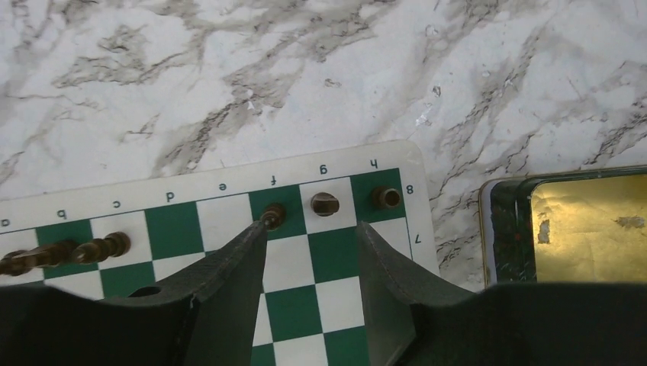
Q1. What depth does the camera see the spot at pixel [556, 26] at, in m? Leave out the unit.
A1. 0.25

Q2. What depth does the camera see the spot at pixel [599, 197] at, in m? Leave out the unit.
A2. 0.25

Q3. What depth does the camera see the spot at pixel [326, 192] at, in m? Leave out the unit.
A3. 0.24

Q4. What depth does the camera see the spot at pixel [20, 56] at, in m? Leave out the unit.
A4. 0.23

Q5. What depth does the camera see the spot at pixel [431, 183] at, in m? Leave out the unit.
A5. 0.25

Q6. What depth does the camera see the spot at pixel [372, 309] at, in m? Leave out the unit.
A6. 0.10

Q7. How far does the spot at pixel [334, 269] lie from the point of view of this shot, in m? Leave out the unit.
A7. 0.24

